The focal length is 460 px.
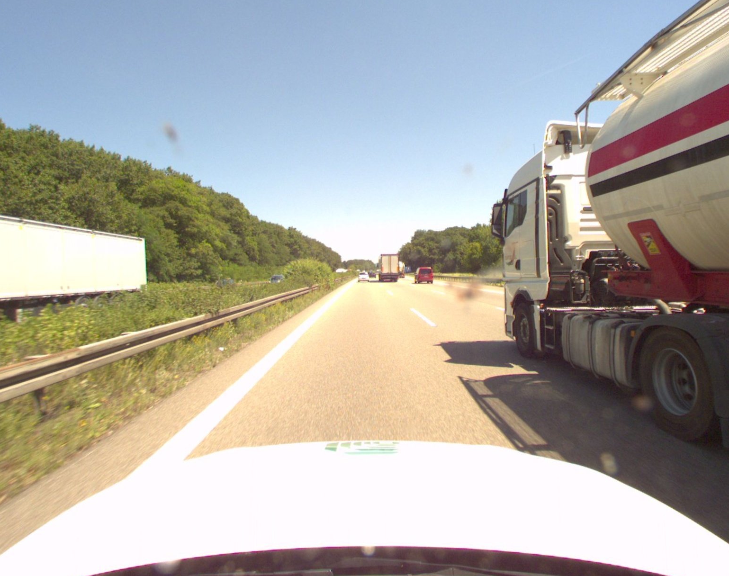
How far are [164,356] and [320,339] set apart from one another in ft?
12.2

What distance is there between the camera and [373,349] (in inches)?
354

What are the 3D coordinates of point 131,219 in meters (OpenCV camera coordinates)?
(-29.29, -8.55, 56.64)

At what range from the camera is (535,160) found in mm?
7685

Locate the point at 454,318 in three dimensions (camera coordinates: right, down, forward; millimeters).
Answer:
(2797, 921, 14619)

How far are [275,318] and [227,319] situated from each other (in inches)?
147

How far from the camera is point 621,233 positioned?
6.35 meters

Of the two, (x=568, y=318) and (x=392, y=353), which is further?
(x=392, y=353)

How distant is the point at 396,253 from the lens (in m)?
64.4

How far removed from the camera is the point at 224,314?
10691 mm

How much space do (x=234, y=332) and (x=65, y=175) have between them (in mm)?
65788

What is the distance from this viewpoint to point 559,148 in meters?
6.70

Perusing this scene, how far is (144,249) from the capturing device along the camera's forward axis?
959 inches

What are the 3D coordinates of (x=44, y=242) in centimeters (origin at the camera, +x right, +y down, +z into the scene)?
(-1181, -166, 1662)

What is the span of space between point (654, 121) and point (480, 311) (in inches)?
506

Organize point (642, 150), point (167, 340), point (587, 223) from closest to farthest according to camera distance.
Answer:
point (642, 150)
point (587, 223)
point (167, 340)

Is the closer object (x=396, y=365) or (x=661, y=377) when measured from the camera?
(x=661, y=377)

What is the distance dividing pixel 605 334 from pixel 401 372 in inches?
109

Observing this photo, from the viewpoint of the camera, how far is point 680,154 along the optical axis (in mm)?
3961

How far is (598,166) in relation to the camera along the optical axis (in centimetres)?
637

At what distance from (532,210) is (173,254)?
68923mm

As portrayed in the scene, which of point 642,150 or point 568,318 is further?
point 568,318

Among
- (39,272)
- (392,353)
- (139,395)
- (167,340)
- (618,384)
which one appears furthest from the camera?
(39,272)
